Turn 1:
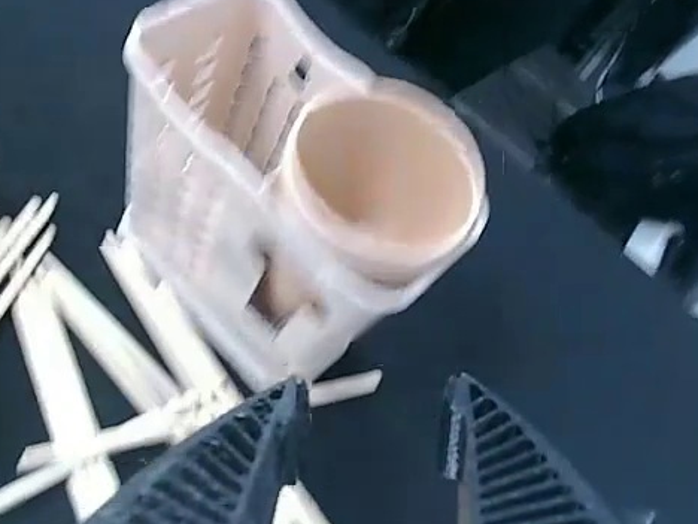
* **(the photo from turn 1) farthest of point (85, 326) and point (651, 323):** Point (651, 323)
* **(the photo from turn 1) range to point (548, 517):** 9.3 centimeters
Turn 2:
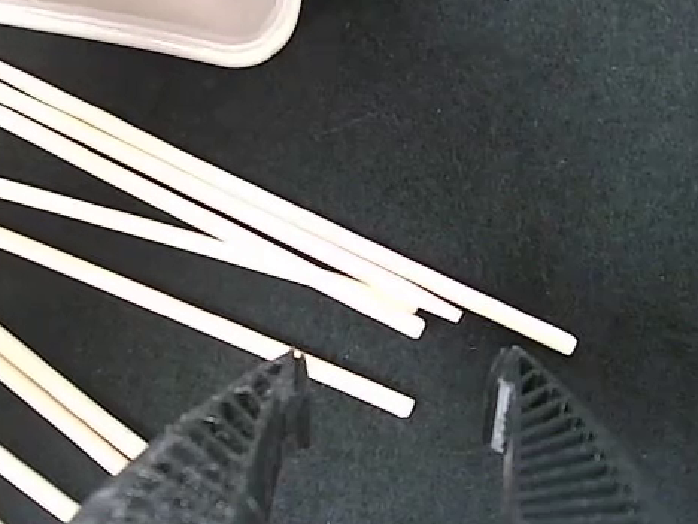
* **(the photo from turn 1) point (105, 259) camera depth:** 37.2 centimeters
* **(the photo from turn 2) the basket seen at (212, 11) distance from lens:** 19.5 centimeters
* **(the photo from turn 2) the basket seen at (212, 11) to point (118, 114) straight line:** 4.2 centimeters
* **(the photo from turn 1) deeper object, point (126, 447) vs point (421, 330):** Point (421, 330)
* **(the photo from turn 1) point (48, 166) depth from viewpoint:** 37.8 centimeters
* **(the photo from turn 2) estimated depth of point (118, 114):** 20.6 centimeters
